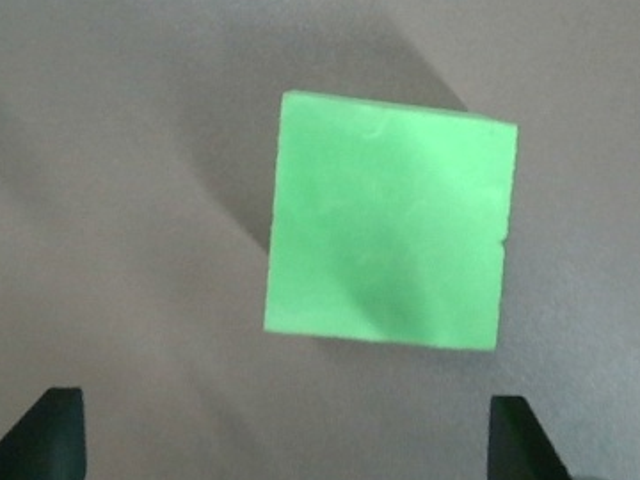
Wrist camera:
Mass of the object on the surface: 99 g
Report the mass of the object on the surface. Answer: The object on the surface has a mass of 99 g.
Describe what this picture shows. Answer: A bright green, square-faced block sits on a plain grey surface, with two dark gripper fingertips visible at the bottom edge.
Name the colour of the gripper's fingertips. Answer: Dark, nearly black
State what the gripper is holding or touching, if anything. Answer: The gripper does not appear to be holding anything.
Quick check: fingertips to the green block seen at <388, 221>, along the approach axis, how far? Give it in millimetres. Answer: 14
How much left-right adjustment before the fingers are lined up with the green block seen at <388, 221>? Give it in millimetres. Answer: 25 right
